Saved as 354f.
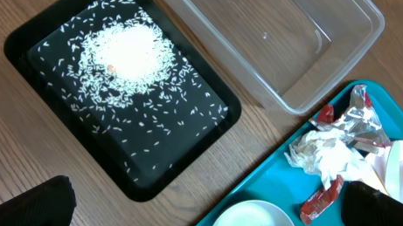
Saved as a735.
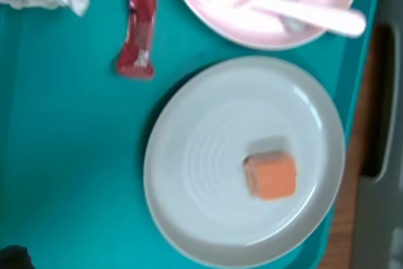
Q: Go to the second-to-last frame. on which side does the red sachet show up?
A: right
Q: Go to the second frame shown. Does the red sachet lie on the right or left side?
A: left
